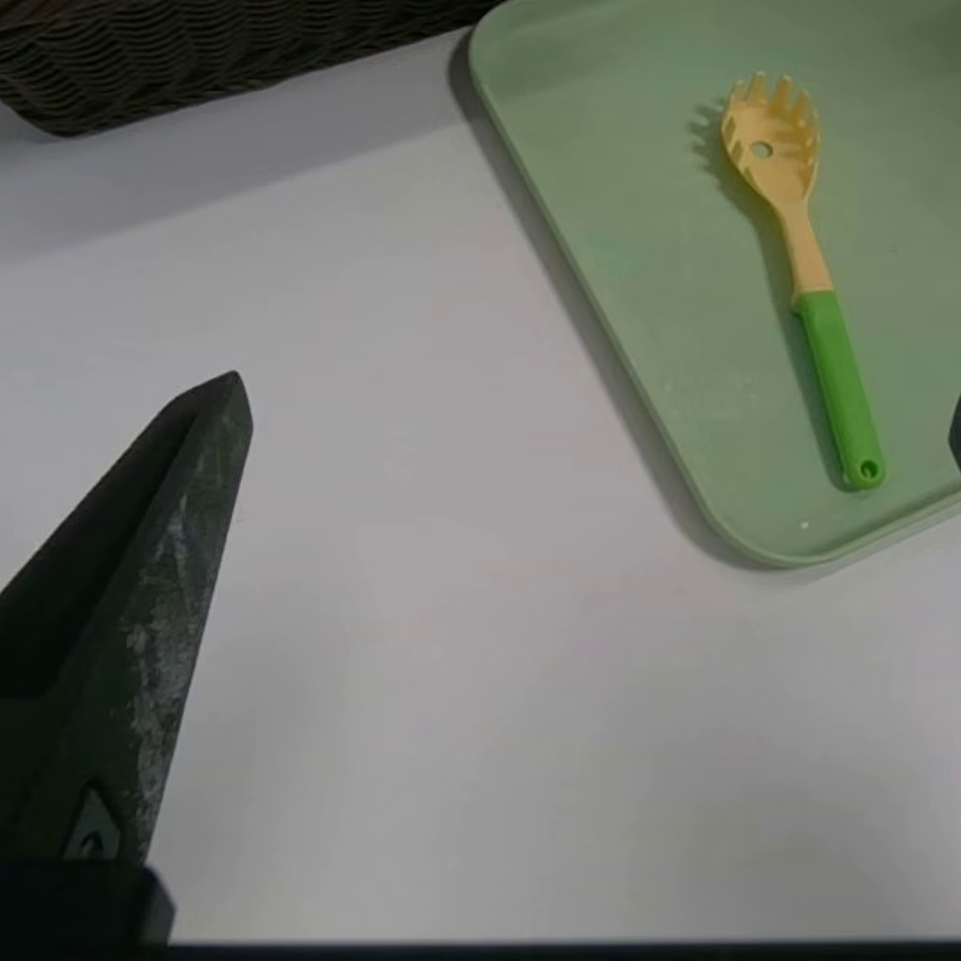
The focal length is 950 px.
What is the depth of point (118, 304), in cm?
35.1
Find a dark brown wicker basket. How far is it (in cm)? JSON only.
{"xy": [118, 11], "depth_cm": 30.3}
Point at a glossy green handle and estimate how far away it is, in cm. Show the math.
Location: (850, 412)
Opposite edges: (814, 292), (870, 487)
Size in pixels = √((870 − 814)² + (487 − 292)²) = 203 px
Physical size ≈ 7.5 cm
Distance from the camera = focal length × physical size / size in pixels = 950 × 7.5 / 203 = 35.1 cm
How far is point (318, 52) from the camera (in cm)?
38.6
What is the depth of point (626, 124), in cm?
39.5
